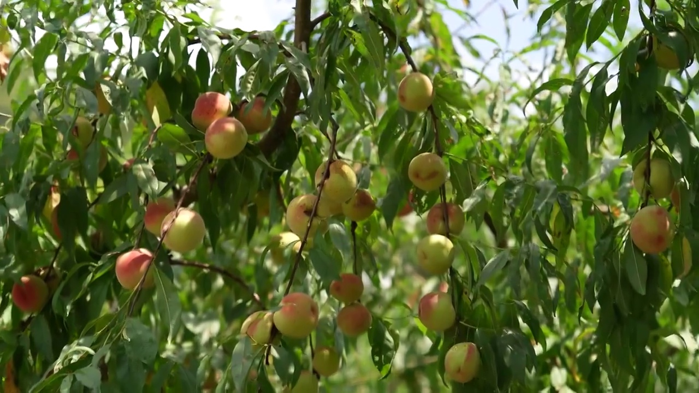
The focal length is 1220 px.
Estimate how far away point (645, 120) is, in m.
1.56
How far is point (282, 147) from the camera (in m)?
1.86
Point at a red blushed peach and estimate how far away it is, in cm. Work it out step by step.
Position in the image: (651, 229)
Edges: (650, 206), (653, 253)
Size in pixels = √((653 − 650)² + (253 − 206)²) = 47 px
Real size ≈ 6.1 cm
Depth = focal length × real size ÷ size in pixels = 1220 × 6.1 ÷ 47 = 158.3 cm
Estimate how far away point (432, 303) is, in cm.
165.7
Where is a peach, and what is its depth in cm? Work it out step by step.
Position in the image: (296, 315)
Edges: (287, 336), (306, 295)
Size in pixels = √((306 − 287)² + (336 − 295)²) = 45 px
Real size ≈ 5.9 cm
Depth = focal length × real size ÷ size in pixels = 1220 × 5.9 ÷ 45 = 160.0 cm
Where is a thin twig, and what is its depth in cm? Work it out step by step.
Position in the image: (164, 234)
Edges: (126, 315), (206, 153)
Size in pixels = √((206 − 126)² + (315 − 153)²) = 181 px
Real size ≈ 25.6 cm
Depth = focal length × real size ÷ size in pixels = 1220 × 25.6 ÷ 181 = 172.6 cm
